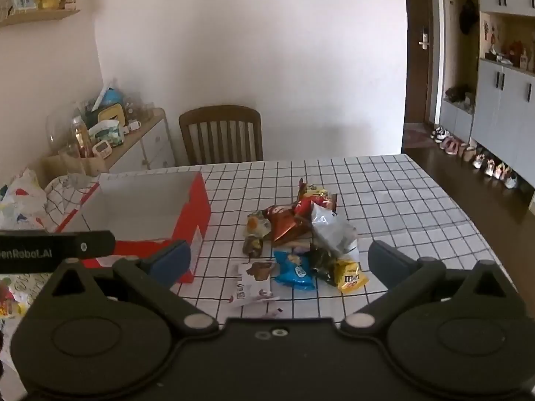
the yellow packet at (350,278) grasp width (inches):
1.6
